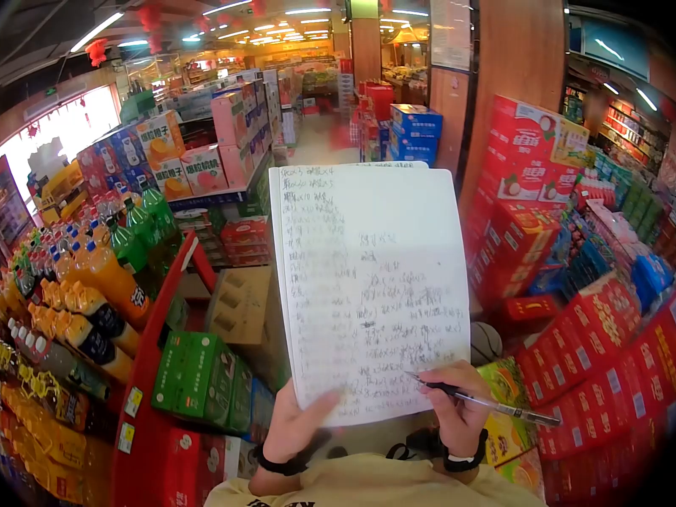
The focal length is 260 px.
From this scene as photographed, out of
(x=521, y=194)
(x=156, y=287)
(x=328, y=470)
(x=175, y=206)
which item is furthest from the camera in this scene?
(x=175, y=206)

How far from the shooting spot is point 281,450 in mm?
215

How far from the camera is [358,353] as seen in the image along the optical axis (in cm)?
23.1

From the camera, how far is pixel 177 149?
4.607 ft

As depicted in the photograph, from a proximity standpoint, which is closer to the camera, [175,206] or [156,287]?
[156,287]

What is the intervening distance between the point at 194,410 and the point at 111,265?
46.7cm

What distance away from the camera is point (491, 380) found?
658mm

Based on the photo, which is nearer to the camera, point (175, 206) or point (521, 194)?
point (521, 194)

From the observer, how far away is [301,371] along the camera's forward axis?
223 millimetres

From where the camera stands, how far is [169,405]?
52.7cm

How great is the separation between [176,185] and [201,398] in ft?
5.126

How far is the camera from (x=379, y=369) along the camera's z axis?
23.5cm

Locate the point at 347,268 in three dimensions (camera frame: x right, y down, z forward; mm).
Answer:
(8, 14, 233)

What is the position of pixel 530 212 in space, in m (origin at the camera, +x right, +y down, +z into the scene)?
(0.849, -0.176, 0.900)

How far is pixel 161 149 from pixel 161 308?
4.174ft

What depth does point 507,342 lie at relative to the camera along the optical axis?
1.379 metres

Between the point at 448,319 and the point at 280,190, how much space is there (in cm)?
20.7

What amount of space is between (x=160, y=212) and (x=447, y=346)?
97.4 centimetres

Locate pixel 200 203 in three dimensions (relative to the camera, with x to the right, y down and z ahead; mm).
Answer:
(-1034, -373, 1735)

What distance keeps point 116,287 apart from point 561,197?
1.871m

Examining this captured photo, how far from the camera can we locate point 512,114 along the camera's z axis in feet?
2.477

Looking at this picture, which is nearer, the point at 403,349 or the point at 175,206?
the point at 403,349

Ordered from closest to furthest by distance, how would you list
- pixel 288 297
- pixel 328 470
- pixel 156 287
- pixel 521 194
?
pixel 288 297
pixel 328 470
pixel 156 287
pixel 521 194
